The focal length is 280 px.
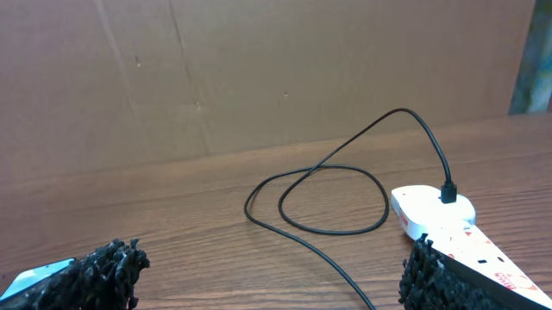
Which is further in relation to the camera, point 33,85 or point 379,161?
point 33,85

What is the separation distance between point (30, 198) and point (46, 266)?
1.003 feet

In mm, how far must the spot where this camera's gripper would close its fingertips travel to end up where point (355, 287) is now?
220

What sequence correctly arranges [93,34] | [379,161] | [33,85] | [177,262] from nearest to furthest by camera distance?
[177,262]
[379,161]
[93,34]
[33,85]

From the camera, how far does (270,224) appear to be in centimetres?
39.6

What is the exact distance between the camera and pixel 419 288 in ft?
0.29

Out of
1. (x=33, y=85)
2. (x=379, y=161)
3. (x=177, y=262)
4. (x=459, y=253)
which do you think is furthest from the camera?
(x=33, y=85)

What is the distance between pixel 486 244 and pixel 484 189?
0.514ft

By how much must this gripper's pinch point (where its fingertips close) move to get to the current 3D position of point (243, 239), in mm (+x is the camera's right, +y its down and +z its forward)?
(-40, 81, 280)

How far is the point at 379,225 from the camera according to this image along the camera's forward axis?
358 mm

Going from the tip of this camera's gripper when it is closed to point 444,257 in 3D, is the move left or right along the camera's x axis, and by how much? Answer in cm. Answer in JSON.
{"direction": "right", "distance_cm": 4.8}

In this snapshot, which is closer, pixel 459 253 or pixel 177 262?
pixel 459 253

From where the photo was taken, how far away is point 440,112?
0.62 metres

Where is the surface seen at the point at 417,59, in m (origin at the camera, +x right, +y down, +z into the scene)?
(0.296, -0.193, 0.570)

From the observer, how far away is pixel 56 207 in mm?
545

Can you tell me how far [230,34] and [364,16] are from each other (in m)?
0.26

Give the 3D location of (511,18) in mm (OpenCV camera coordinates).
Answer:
(463, -263, 540)

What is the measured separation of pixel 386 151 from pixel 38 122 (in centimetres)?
75.8

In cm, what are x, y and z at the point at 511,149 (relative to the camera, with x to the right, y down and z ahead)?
(41.3, -0.8, 47.9)

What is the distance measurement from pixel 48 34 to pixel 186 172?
386 mm

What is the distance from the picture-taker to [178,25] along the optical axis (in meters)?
0.54

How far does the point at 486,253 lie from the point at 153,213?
0.45 meters

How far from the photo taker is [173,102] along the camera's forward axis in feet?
1.99

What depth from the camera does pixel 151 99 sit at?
1.982 ft

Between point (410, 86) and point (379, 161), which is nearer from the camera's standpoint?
point (379, 161)

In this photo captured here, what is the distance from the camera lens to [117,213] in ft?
1.60

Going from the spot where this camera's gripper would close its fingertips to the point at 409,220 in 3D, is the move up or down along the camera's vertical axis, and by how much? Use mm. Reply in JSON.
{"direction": "down", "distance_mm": 36}
